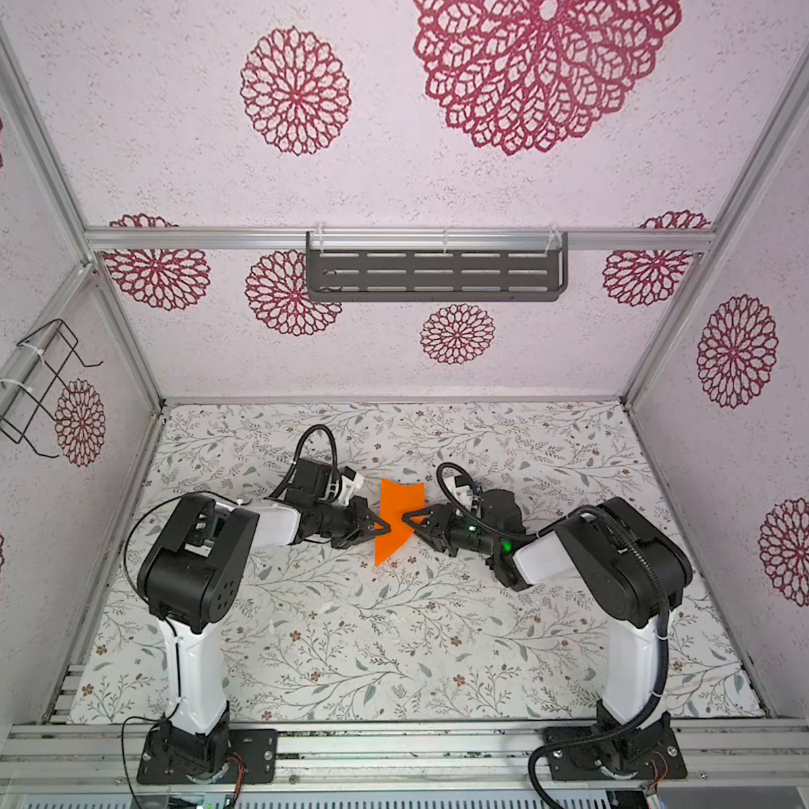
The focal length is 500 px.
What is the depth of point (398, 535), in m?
0.950
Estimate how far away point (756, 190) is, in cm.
86.9
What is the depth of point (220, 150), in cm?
84.5
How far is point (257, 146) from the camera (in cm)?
83.8
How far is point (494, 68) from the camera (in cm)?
76.0
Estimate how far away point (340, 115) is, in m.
0.807
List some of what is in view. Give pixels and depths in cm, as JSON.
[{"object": "aluminium front rail frame", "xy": [36, 756], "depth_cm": 76.5}]
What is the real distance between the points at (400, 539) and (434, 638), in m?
0.184
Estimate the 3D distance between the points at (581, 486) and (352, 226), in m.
0.711
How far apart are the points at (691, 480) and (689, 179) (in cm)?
59.3
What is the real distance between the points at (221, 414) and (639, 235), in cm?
96.8
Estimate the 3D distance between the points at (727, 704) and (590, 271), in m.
0.817
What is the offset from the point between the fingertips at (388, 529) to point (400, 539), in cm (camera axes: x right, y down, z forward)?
2.3, 1.7, -1.1
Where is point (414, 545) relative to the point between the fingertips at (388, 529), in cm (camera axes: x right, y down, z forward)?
5.0, 3.3, 1.1
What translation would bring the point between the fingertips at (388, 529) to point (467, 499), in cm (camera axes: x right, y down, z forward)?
14.7, -5.9, -2.2
